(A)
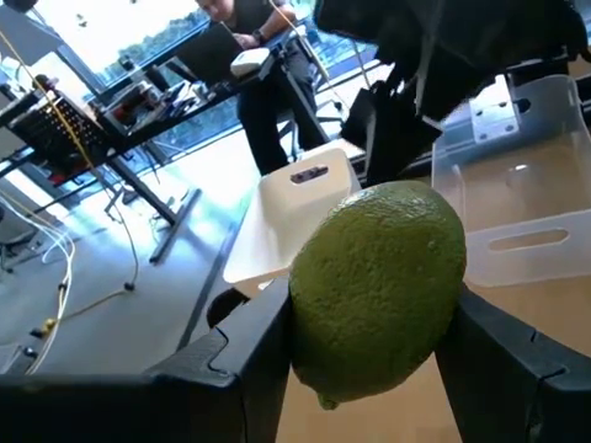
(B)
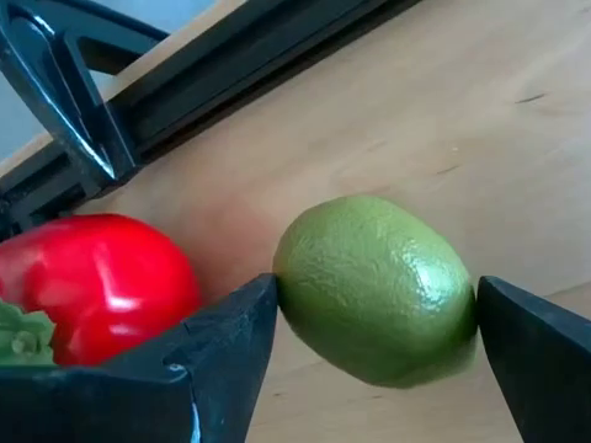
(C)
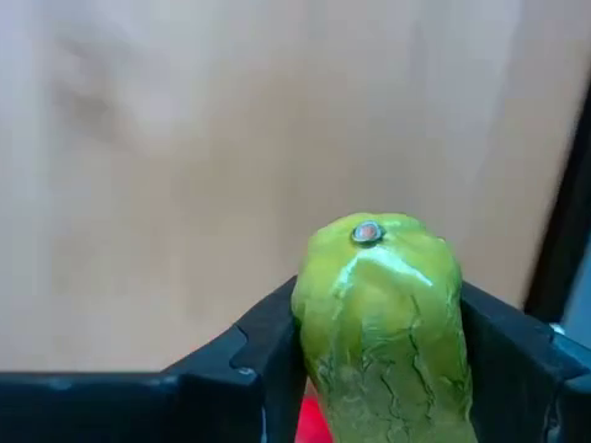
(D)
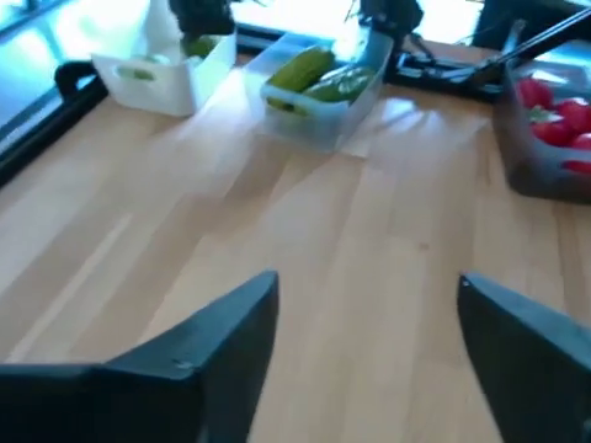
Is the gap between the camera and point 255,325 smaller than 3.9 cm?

no

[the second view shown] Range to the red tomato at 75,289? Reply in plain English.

The depth is 11.7 cm.

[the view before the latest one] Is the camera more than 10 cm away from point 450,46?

yes

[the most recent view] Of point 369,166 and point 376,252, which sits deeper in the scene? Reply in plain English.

Point 369,166, it's more distant.

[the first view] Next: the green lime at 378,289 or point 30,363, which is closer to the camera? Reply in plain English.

Pretty sure it's the green lime at 378,289.

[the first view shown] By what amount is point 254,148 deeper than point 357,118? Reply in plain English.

Close to 221.2 cm.

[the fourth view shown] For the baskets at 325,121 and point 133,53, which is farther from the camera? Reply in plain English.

It's point 133,53.

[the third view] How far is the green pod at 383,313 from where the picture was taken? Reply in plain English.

I'd estimate 7.5 cm.

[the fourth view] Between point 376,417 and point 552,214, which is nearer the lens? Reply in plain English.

Point 376,417, I think.

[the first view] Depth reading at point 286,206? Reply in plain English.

Point 286,206 sits about 56.7 cm away.

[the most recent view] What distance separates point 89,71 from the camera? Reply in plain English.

Depth: 58.4 cm.

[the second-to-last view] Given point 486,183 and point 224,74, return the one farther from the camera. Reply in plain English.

Point 486,183 sits farther back.

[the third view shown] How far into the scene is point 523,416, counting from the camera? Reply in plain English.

Depth: 5.7 cm.

